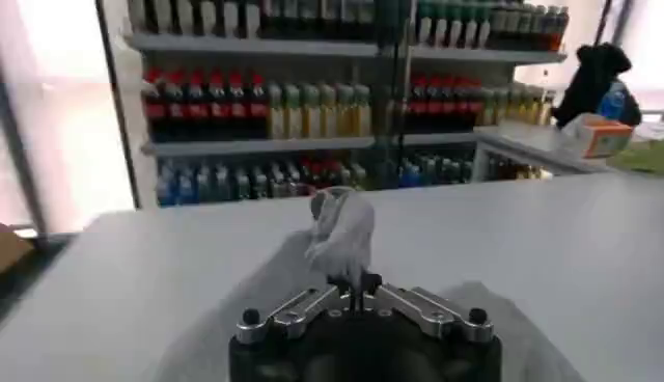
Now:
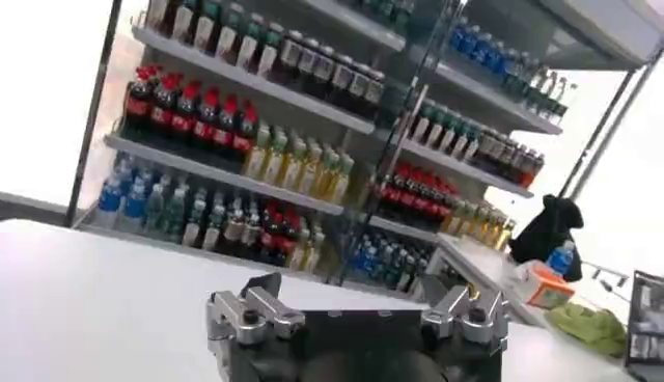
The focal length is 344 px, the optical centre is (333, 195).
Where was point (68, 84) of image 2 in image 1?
[92, 118]
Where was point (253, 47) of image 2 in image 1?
[235, 11]
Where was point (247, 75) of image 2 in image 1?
[240, 41]
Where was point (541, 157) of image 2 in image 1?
[563, 11]
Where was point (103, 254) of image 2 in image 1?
[181, 220]
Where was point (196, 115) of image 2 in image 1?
[209, 99]
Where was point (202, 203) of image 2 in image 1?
[245, 179]
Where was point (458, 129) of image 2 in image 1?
[464, 16]
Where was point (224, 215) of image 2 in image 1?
[267, 182]
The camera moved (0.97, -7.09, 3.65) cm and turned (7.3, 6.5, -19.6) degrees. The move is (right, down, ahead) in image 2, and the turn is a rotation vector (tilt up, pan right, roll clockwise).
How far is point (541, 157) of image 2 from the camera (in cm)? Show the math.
In image 1: (563, 11)
Lens distortion: small
Corrected for the turn = (563, 11) rotated by (-7.3, -6.5, 19.6) degrees = (538, 144)
Parallax in y = 144 - 157 = -13 px
Pixels from centre = 144 - 195 = -51 px
Depth = (focal length * move down - pixels from centre * move ahead) / parallax = (344 * (-7.09) - (-51) * 3.65) / (-13) = (-2438.96 - (-186.15)) / (-13) = -2252.81 / (-13) = 173.3 cm
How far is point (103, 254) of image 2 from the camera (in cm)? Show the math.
In image 1: (181, 220)
Lens distortion: small
Corrected for the turn = (181, 220) rotated by (-7.3, -6.5, 19.6) degrees = (124, 203)
Parallax in y = 203 - 254 = -51 px
Pixels from centre = 203 - 195 = 8 px
Depth = (focal length * move down - pixels from centre * move ahead) / parallax = (344 * (-7.09) - 8 * 3.65) / (-51) = (-2438.96 - 29.2) / (-51) = -2468.16 / (-51) = 48.4 cm
